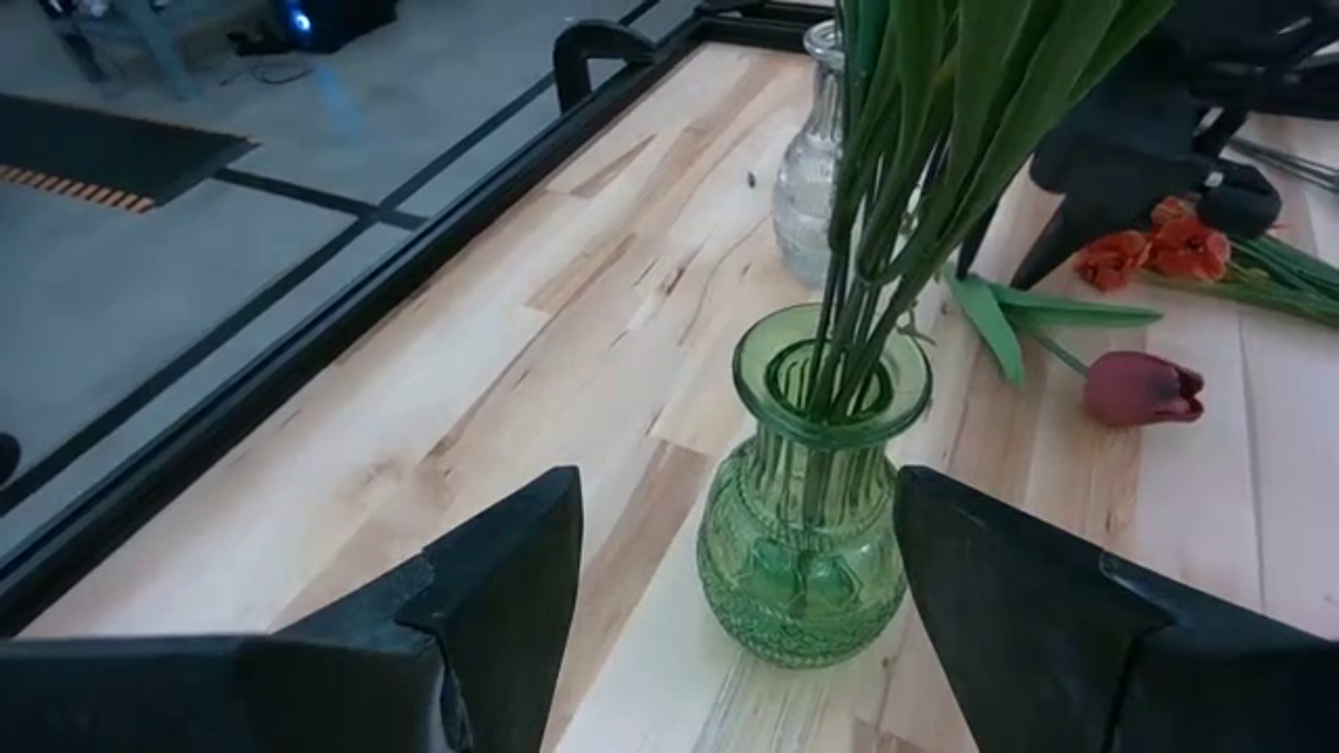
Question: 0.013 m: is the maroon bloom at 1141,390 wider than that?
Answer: Yes.

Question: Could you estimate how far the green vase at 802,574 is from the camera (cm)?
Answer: About 20.9 cm.

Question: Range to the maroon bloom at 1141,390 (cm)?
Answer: About 30.1 cm.

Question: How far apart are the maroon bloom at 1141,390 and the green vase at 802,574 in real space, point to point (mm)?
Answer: About 200 mm.

